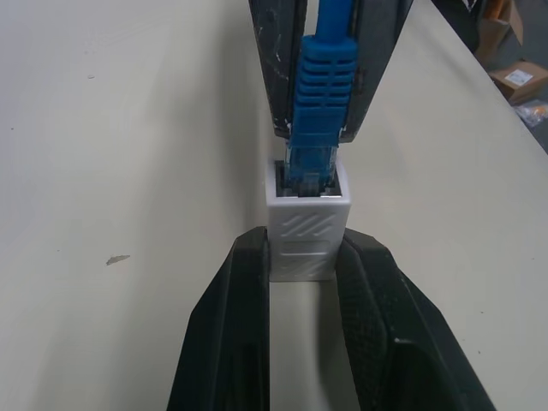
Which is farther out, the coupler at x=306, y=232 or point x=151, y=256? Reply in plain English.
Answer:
I'd go with point x=151, y=256.
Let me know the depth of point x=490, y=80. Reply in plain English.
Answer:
Somewhere near 18.6cm.
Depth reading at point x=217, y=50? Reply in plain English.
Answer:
Point x=217, y=50 sits about 19.6cm away.
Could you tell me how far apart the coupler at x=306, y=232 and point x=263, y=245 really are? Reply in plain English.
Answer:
Somewhere around 1.1cm.
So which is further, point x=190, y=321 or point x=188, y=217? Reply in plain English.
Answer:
That would be point x=188, y=217.
